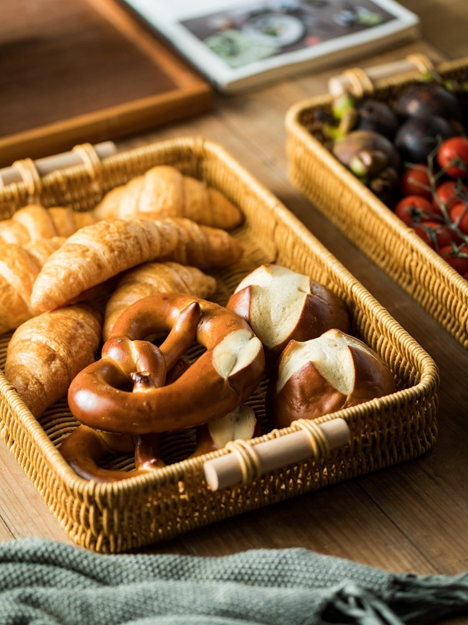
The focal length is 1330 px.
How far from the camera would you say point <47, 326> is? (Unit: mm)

About 866 mm.

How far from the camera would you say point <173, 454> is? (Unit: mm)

About 821 mm.

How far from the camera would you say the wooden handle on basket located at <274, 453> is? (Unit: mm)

About 752 mm.

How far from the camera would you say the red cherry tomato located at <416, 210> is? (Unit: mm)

About 959 mm.

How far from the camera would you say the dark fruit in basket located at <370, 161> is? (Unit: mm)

About 984 mm.

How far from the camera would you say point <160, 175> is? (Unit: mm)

About 984 mm.

